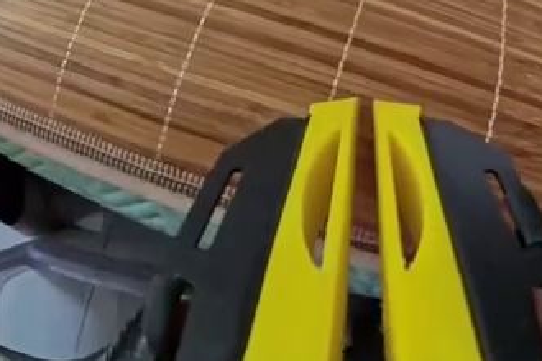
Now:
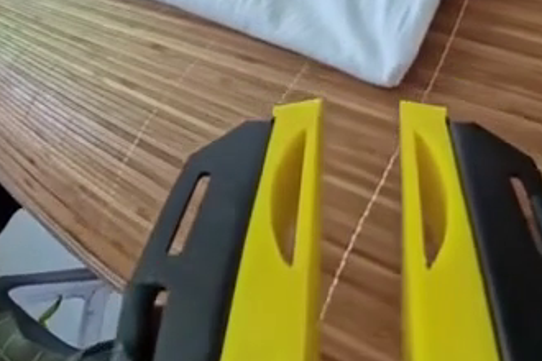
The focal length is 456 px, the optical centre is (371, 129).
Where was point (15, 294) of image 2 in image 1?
out of view
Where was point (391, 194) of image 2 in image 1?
out of view
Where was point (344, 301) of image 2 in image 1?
out of view
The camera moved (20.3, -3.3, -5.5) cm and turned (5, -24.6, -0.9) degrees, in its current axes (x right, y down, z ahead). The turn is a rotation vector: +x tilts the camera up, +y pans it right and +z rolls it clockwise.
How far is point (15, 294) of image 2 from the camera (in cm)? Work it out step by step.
In image 1: out of view, so can't triangulate
Depth ≈ 48.3 cm
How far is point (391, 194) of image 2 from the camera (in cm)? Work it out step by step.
In image 1: out of view, so can't triangulate
Depth ≈ 19.8 cm
